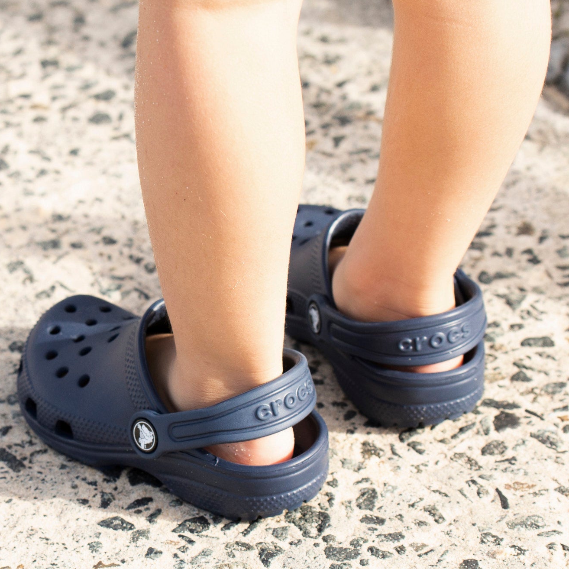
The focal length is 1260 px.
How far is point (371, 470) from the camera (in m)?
0.603
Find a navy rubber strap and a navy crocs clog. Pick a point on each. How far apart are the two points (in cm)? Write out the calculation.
Navy rubber strap: pixel (231, 415), depth: about 53.2 cm
Navy crocs clog: pixel (153, 438), depth: about 55.7 cm
Offset across the image: about 3.9 cm
Depth offset = 55.7 - 53.2 = 2.5 cm
Total distance = sqrt(offset across the image^2 + depth offset^2) = sqrt(3.9^2 + 2.5^2) = 4.6 cm
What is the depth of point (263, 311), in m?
0.515
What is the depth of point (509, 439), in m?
0.621
